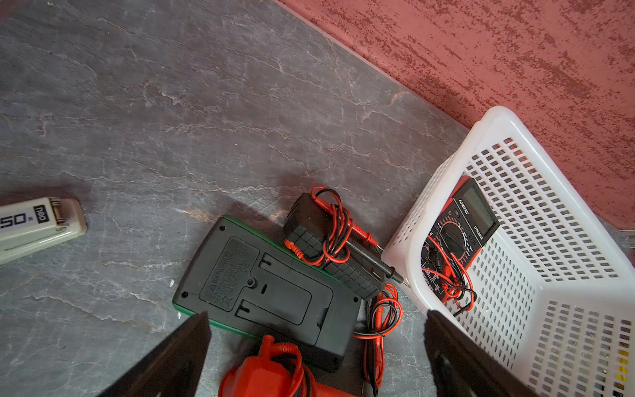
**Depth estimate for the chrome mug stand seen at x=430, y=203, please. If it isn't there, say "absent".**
absent

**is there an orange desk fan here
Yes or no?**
no

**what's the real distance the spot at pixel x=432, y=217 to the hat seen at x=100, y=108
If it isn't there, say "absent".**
absent

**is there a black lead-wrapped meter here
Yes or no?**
yes

